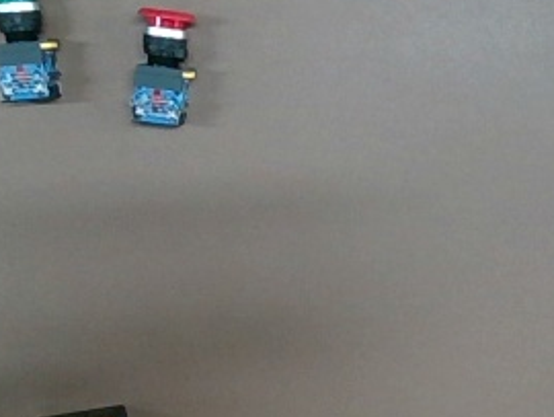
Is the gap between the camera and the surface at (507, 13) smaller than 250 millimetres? no
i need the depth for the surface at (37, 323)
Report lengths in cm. 62.1 centimetres
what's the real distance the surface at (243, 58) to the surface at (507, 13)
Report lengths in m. 0.192 metres
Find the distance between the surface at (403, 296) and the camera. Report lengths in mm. 593 millimetres
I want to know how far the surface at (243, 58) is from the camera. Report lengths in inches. 22.8 inches
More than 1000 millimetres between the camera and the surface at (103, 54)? no
